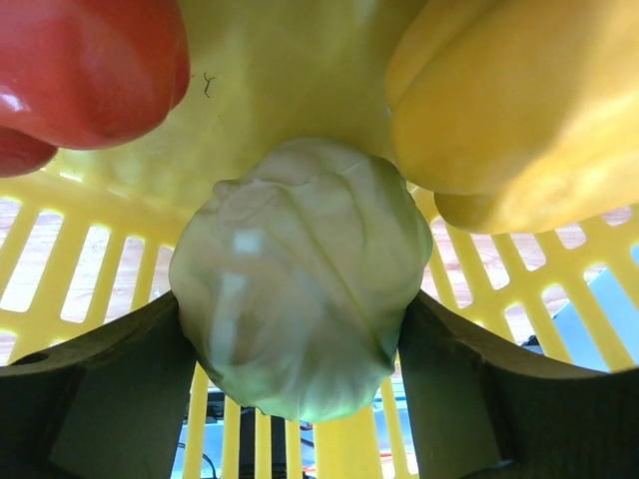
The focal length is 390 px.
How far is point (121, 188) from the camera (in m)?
0.17
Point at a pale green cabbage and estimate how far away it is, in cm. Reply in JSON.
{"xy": [300, 289], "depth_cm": 10.3}
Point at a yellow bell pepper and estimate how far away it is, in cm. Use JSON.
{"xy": [519, 100], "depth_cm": 7.6}
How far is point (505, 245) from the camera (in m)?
0.14
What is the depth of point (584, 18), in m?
0.07
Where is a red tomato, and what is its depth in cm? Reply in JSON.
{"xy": [80, 60], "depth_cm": 7.0}
